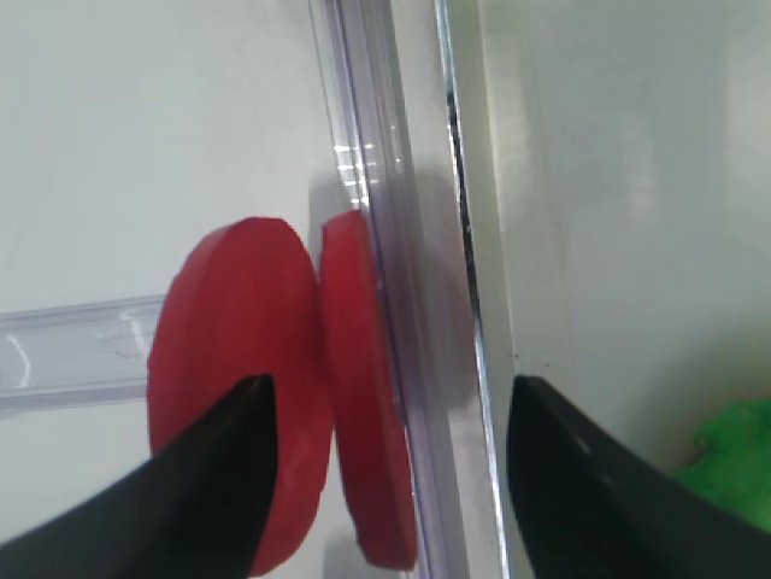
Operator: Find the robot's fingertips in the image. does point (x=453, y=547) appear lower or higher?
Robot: In the image, point (x=453, y=547) appears lower than the robot's fingertips.
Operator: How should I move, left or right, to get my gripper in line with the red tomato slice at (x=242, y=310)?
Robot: Left!
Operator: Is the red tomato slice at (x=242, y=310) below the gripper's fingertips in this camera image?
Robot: No.
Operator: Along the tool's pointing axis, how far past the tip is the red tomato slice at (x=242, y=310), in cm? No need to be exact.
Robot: Roughly 1 cm ahead of the tips.
